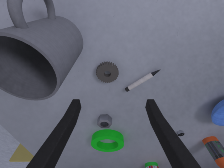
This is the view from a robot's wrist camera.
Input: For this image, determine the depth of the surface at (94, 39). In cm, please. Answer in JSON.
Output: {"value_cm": 19.8}
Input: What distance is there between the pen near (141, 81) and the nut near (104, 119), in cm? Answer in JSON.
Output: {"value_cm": 15.1}
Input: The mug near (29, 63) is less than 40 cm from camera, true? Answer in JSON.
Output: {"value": true}
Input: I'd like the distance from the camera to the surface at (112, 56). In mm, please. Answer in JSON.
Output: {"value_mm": 217}
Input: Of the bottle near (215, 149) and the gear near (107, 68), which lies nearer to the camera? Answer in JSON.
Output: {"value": "gear"}
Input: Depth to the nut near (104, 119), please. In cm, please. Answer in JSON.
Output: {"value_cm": 31.0}
